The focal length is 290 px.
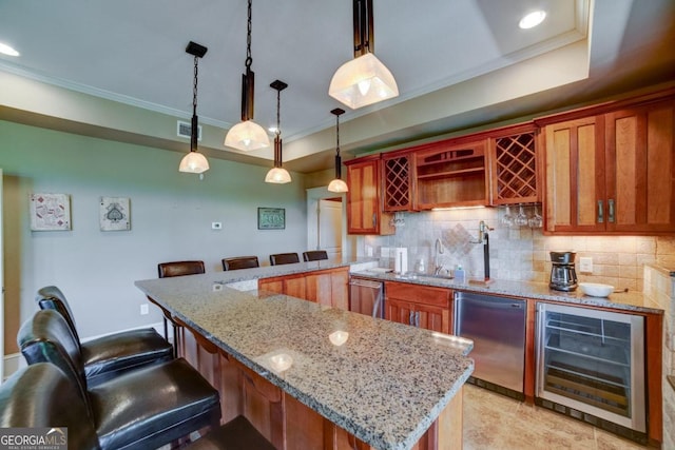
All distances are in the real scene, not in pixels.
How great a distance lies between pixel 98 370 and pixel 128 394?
26.0 inches

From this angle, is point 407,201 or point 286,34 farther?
point 407,201

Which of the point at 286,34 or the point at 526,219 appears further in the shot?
the point at 526,219

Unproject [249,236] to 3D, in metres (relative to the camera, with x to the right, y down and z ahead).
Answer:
(-1.47, 0.19, 4.78)

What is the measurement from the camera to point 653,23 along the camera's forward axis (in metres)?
1.56

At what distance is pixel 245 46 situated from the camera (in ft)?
7.36

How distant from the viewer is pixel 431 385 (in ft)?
2.62

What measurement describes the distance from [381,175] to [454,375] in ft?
9.50

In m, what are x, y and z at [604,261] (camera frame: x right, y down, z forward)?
(2.24, 0.31, 2.40)

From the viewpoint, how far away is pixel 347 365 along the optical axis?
3.01ft

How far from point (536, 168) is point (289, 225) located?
13.0ft

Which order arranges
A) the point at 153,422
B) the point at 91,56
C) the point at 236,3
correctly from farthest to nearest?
the point at 91,56
the point at 236,3
the point at 153,422

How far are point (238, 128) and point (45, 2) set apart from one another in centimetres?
143

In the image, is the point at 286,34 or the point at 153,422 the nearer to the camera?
the point at 153,422

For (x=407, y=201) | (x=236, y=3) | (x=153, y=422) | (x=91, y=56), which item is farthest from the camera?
(x=407, y=201)

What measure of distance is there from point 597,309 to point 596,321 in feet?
0.34

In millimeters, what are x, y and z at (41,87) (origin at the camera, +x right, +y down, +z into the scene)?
(-2760, -1279, 2674)

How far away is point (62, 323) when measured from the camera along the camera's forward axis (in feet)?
4.30

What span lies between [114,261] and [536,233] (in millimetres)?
4666

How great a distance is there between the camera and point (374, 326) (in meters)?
1.31

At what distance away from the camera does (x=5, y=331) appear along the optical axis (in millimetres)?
2910

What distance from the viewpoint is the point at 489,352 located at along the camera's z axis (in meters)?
2.43

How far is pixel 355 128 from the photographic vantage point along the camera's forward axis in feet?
11.8
